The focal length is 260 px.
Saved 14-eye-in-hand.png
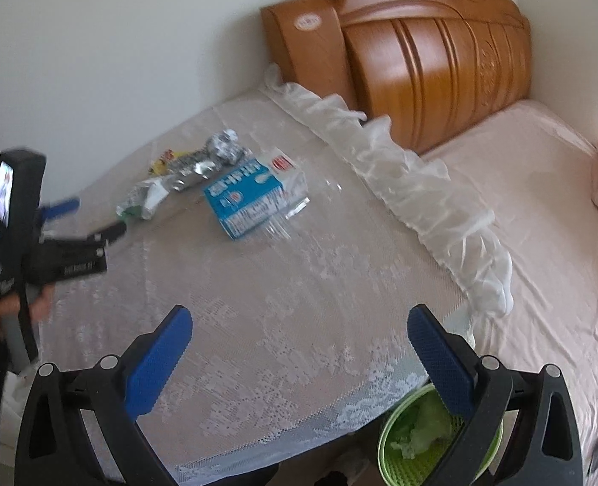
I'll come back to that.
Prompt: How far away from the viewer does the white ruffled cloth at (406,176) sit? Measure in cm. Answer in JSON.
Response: {"result_cm": 29.1}

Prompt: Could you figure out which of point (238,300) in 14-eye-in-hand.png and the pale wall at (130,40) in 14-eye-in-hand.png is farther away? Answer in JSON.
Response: {"result": "pale wall at (130,40) in 14-eye-in-hand.png"}

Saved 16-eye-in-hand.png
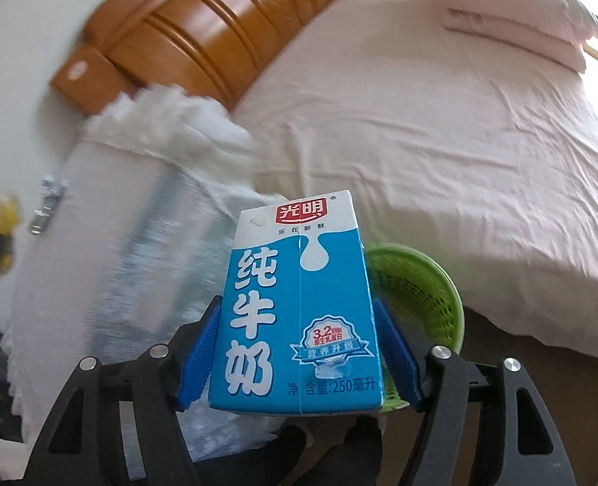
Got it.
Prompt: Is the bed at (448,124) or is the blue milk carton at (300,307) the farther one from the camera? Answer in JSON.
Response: {"result": "bed"}

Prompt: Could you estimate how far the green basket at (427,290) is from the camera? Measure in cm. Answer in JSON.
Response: {"result_cm": 44.2}

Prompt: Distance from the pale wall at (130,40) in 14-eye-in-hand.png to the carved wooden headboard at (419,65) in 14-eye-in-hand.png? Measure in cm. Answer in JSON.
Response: {"result_cm": 67.0}

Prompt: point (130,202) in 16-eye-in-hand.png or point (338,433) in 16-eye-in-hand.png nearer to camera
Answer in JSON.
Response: {"result": "point (130,202) in 16-eye-in-hand.png"}

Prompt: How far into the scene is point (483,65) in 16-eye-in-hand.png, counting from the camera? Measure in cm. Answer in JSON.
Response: {"result_cm": 50.7}

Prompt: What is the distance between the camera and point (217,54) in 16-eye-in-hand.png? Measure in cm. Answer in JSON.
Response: {"result_cm": 60.8}

